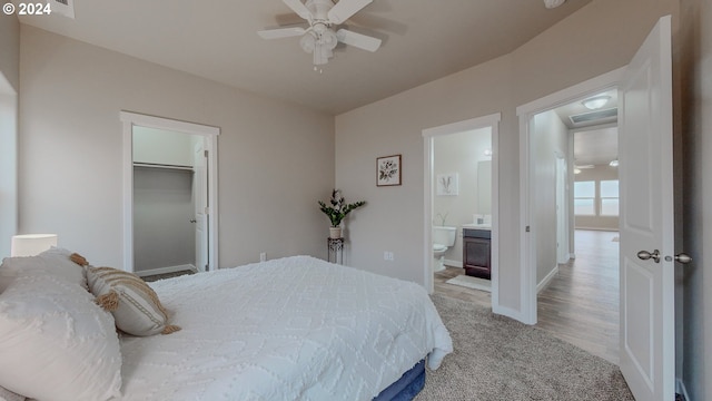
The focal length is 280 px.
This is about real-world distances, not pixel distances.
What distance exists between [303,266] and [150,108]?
2286mm

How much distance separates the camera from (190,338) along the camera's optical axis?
3.85 feet

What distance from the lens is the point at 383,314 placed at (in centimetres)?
145

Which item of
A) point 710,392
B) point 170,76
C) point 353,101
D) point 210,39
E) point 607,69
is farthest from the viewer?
point 353,101

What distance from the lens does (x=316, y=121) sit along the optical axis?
4426 millimetres

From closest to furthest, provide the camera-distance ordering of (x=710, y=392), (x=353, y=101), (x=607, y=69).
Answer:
(x=710, y=392) < (x=607, y=69) < (x=353, y=101)

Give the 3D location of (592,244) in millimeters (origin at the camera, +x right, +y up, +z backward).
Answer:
(6103, -1134, -7309)

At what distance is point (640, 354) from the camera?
63.1 inches

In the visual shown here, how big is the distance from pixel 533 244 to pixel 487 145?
9.77 feet

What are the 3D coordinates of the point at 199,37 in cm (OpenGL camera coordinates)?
(-136, 142, -246)

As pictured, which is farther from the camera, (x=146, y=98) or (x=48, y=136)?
(x=146, y=98)

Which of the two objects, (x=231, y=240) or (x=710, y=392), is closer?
(x=710, y=392)

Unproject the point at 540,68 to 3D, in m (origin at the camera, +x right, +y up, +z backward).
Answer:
(1.65, 1.18, -2.54)

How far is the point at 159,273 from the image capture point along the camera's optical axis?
179 inches

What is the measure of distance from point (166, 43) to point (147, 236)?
3170 millimetres

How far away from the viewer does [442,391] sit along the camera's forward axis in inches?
69.1

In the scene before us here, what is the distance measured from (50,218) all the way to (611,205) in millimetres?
14930

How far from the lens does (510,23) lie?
2.32m

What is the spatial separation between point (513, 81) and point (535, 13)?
678mm

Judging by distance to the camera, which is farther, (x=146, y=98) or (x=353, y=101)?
(x=353, y=101)

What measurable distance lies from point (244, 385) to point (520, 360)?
204cm

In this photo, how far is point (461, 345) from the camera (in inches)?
90.0

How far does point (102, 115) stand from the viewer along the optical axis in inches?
104
